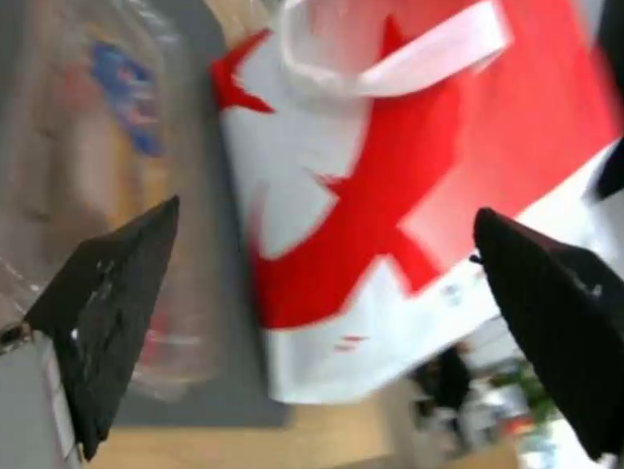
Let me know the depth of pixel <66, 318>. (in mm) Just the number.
72
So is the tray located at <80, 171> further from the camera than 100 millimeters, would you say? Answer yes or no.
Yes
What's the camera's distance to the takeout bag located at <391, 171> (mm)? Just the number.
263
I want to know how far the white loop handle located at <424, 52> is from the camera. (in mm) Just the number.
230
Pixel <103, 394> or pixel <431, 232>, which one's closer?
pixel <103, 394>
